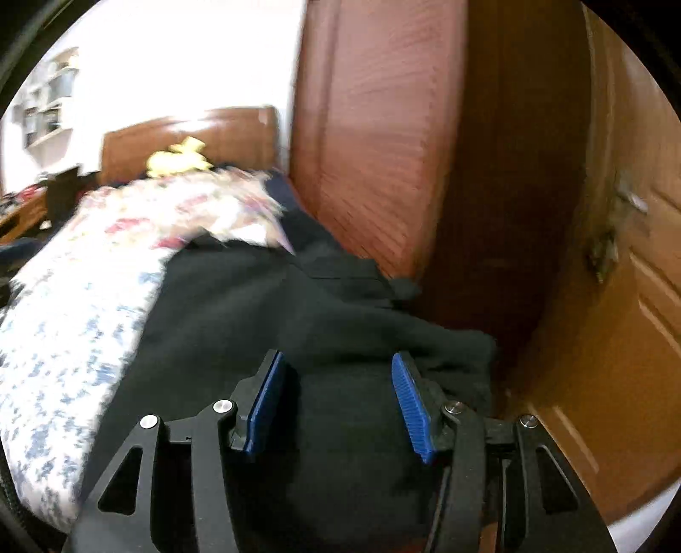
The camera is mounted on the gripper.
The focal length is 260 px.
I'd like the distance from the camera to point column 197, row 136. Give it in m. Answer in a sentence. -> In this image, the depth of point column 197, row 136 is roughly 1.43 meters.
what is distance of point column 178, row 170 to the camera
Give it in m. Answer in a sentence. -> The distance between the lens and point column 178, row 170 is 1.42 meters.
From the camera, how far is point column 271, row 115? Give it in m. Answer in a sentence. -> Point column 271, row 115 has a depth from the camera of 1.54 meters.
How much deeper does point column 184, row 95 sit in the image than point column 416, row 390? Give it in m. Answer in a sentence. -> Point column 184, row 95 is more remote from the camera than point column 416, row 390 by 1.17 meters.
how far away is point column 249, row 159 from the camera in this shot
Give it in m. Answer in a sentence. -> From where the picture was taken, point column 249, row 159 is about 1.63 meters away.
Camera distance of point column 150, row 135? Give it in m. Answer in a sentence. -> From the lens, point column 150, row 135 is about 1.30 meters away.
